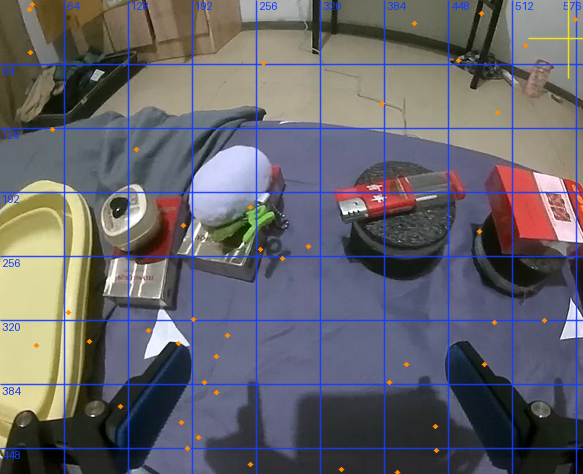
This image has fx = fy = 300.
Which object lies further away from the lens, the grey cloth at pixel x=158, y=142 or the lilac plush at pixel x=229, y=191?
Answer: The grey cloth is deeper.
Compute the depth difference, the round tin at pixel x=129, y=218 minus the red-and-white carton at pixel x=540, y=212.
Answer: Approximately 0.051m.
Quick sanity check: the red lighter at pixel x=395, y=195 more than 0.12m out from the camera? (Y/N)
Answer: Y.
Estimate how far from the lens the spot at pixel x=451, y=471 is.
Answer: It's about 0.131m away.
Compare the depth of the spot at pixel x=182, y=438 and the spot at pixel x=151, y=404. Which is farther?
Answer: I'd go with the spot at pixel x=182, y=438.
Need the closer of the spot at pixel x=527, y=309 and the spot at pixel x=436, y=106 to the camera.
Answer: I'd say the spot at pixel x=527, y=309.
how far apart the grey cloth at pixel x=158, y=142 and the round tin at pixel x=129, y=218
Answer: Roughly 0.129m.
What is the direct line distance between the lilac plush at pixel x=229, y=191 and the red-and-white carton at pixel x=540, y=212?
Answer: ~0.201m
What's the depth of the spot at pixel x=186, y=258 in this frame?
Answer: Looks like 0.213m.
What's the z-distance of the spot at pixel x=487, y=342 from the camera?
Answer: The depth is 0.170m.
